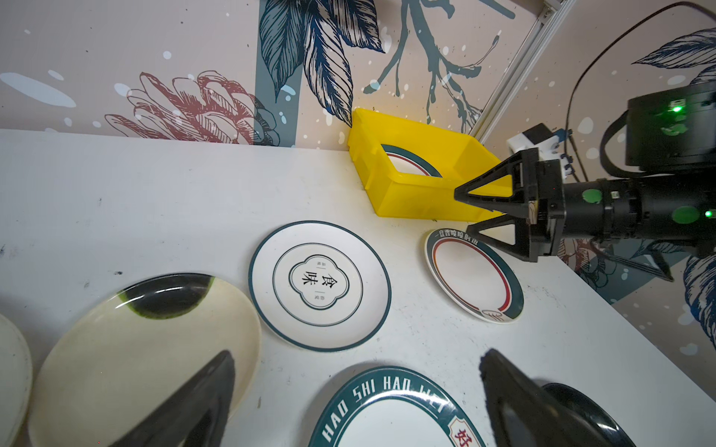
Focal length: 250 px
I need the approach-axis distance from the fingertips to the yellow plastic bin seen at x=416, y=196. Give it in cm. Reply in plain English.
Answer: The gripper's remaining advance to be level with the yellow plastic bin seen at x=416, y=196 is 37.0 centimeters.
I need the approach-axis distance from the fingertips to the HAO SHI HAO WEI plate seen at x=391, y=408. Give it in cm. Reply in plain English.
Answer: The gripper's remaining advance to be level with the HAO SHI HAO WEI plate seen at x=391, y=408 is 8.4 centimeters.
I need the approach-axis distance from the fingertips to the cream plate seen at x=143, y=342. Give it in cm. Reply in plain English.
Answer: The gripper's remaining advance to be level with the cream plate seen at x=143, y=342 is 9.7 centimeters.
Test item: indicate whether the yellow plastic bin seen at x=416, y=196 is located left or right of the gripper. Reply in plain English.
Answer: The yellow plastic bin seen at x=416, y=196 is positioned to the gripper's right.
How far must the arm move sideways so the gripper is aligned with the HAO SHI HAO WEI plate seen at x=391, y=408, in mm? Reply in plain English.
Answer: The left/right displacement of the HAO SHI HAO WEI plate seen at x=391, y=408 relative to the tool tip is 37 millimeters right.
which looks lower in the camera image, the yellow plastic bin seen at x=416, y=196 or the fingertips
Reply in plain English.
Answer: In the camera image, the fingertips appear lower than the yellow plastic bin seen at x=416, y=196.
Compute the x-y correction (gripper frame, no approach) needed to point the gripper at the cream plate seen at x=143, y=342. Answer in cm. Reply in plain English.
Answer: To line the gripper up with the cream plate seen at x=143, y=342 in its own frame, it should move 19.2 centimeters left and 10.9 centimeters down.
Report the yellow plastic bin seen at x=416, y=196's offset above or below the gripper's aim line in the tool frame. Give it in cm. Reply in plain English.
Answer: The TCP, moving up or down in gripper coordinates to center on the yellow plastic bin seen at x=416, y=196, needs to go 8.8 centimeters down.
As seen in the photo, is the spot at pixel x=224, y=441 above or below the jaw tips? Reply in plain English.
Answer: In the photo, the spot at pixel x=224, y=441 is below the jaw tips.
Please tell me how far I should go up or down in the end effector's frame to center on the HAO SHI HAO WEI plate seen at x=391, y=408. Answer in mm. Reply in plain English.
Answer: In the gripper's own frame, the vertical correction needed to align with the HAO SHI HAO WEI plate seen at x=391, y=408 is 187 millimeters down.
